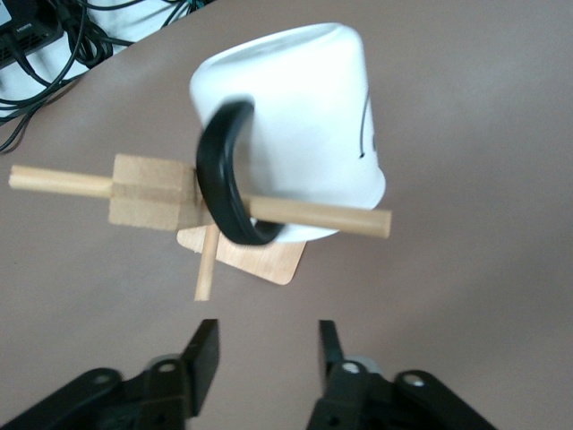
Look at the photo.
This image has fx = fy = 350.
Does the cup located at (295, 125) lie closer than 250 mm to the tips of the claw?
yes
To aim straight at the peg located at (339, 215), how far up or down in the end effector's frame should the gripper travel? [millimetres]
66 mm up
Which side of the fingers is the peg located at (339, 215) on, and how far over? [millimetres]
29 mm right
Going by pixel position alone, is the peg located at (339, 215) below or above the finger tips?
above
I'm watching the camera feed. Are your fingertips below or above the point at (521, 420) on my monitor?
above
